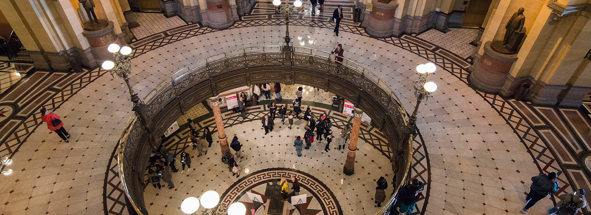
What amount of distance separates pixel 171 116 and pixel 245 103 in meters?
4.33

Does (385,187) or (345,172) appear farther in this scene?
(345,172)

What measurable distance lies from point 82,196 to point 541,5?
13.4 m

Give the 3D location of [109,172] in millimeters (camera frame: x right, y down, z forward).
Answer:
(-4830, 1692, 8164)

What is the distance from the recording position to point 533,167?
325 inches

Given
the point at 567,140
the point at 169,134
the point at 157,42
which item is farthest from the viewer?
the point at 157,42

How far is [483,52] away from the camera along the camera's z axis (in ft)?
37.0

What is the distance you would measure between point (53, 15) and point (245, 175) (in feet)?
28.1

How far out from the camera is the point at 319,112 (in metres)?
12.9

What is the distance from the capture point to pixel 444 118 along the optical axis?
382 inches

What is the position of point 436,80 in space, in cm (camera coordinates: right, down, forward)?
(503, -98, 1130)

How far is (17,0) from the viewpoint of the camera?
33.1 ft

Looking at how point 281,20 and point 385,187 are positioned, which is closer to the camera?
point 385,187

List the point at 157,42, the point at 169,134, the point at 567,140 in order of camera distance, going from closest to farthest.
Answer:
1. the point at 567,140
2. the point at 169,134
3. the point at 157,42

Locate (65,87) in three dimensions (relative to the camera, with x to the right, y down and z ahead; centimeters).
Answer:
(-797, -70, 1089)

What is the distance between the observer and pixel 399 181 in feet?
25.4

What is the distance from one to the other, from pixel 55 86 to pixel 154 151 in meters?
4.71

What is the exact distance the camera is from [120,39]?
12.9 metres

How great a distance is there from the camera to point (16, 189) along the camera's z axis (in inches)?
304

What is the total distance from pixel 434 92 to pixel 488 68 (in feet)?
6.15

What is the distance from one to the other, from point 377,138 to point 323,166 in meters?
2.42

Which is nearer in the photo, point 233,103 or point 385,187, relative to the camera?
point 385,187

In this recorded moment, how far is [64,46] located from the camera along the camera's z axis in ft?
37.3
